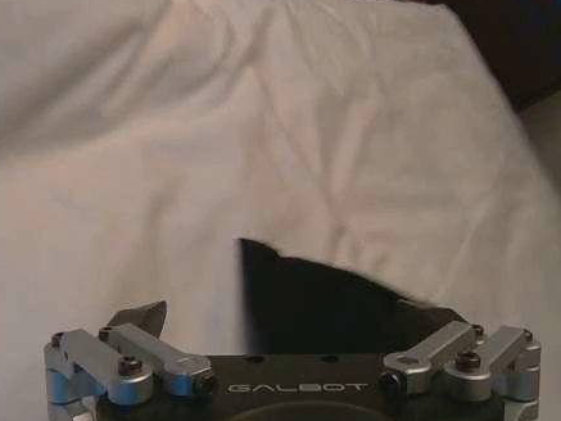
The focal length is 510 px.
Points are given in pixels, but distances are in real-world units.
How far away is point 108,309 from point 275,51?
12.86 inches

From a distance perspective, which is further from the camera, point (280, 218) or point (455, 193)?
point (455, 193)

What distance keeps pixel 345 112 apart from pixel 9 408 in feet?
1.40

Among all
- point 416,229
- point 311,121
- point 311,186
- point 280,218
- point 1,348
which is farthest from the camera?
point 416,229

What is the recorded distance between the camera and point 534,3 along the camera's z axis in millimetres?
2589

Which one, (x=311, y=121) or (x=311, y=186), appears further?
(x=311, y=121)

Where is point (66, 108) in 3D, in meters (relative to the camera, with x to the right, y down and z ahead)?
(-0.119, -0.057, 0.274)

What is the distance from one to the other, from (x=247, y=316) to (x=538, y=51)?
9.395ft

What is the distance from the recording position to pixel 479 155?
2.844ft

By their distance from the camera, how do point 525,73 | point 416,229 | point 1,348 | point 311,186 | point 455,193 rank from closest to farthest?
point 1,348 < point 311,186 < point 416,229 < point 455,193 < point 525,73

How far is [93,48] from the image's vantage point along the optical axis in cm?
29.1

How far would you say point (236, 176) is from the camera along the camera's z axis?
34.4 cm

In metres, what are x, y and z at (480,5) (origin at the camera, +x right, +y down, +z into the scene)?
(1.055, -1.083, 2.689)

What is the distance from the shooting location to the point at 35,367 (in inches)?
7.64

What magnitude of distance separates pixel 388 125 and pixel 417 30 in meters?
0.54

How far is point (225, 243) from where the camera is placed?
306mm

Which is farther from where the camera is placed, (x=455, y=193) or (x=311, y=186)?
(x=455, y=193)

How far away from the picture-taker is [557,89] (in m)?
2.69

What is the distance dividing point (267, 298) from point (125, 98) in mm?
154

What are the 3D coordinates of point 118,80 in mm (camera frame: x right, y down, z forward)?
(-102, -82, 313)

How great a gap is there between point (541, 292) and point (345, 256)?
0.53 metres

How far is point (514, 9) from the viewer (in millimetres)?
2634

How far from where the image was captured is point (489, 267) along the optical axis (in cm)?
65.2
